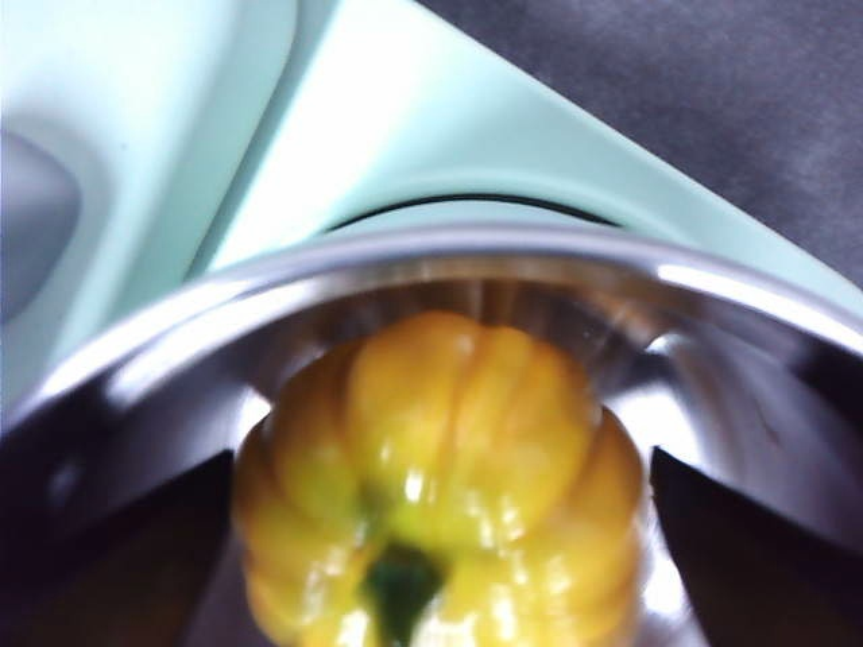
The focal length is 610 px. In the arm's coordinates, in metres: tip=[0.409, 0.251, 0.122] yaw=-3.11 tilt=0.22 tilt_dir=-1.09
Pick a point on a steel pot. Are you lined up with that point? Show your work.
Steel pot: pixel (445, 248)
Where the gripper would land: (447, 467)
Error right in the image: about -0.003 m
Error up in the image: about 0.042 m
Image right, in the arm's axes = (cos(yaw), sin(yaw)) = (cos(-3.11), sin(-3.11)) = (-1.000, -0.032)
Image up, in the arm's axes = (-sin(yaw), cos(yaw)) = (0.032, -1.000)
Move = error right * image right + error up * image up = -0.003 * (-1.000, -0.032) + 0.042 * (0.032, -1.000) = (0.004, -0.042) m
New position = tip + move = (0.409, 0.251) + (0.004, -0.042) = (0.413, 0.209) m
Length of the move = sqrt(0.004^2 + (-0.042)^2) = 0.042 m
Lined up (within 0.02 m)? 0.042 >= 0.02, so no
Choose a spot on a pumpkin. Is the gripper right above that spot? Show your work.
Pumpkin: pixel (445, 406)
Where the gripper would land: (447, 467)
Error right in the image: about 0.002 m
Error up in the image: about 0.020 m
Image right, in the arm's axes = (cos(yaw), sin(yaw)) = (cos(-3.11), sin(-3.11)) = (-1.000, -0.032)
Image up, in the arm's axes = (-sin(yaw), cos(yaw)) = (0.032, -1.000)
Move = error right * image right + error up * image up = 0.002 * (-1.000, -0.032) + 0.020 * (0.032, -1.000) = (-0.001, -0.020) m
New position = tip + move = (0.409, 0.251) + (-0.001, -0.020) = (0.408, 0.231) m
Length of the move = sqrt((-0.001)^2 + (-0.020)^2) = 0.02002 m
Lined up (within 0.02 m)? 0.02002 >= 0.02, so no
